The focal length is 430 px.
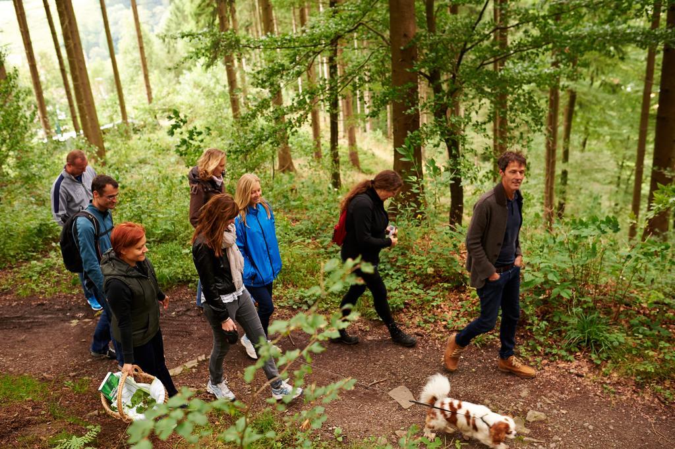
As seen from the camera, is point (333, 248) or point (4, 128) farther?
point (4, 128)

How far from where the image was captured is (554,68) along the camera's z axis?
7523 mm

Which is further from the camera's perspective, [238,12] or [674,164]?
[238,12]

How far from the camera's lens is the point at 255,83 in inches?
325

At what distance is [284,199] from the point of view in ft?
31.9

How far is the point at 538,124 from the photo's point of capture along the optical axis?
7590mm

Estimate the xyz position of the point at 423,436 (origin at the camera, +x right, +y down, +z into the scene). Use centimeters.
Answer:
(76, 187, 376)

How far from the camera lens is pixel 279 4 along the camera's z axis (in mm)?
10578

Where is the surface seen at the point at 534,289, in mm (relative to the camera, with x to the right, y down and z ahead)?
(2569, 848, 5551)

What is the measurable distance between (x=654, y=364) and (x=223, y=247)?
4.45 m

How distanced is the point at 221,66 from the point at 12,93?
22.1 meters

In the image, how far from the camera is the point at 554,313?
5.20 metres

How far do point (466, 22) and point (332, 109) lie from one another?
11.0 ft

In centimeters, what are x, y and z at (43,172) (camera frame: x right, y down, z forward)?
(-752, -134, 1089)

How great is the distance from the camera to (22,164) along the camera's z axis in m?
9.70

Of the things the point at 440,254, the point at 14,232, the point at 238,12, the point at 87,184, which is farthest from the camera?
the point at 238,12

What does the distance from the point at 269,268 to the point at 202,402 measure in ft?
8.62

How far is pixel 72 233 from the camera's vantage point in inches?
171

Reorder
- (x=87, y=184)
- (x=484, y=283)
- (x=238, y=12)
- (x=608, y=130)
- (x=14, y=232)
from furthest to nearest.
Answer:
(x=238, y=12)
(x=608, y=130)
(x=14, y=232)
(x=87, y=184)
(x=484, y=283)

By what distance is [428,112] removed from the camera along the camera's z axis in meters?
7.46

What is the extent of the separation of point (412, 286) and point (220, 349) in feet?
10.2

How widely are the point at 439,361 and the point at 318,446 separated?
1.87 m

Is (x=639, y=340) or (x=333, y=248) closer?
(x=639, y=340)
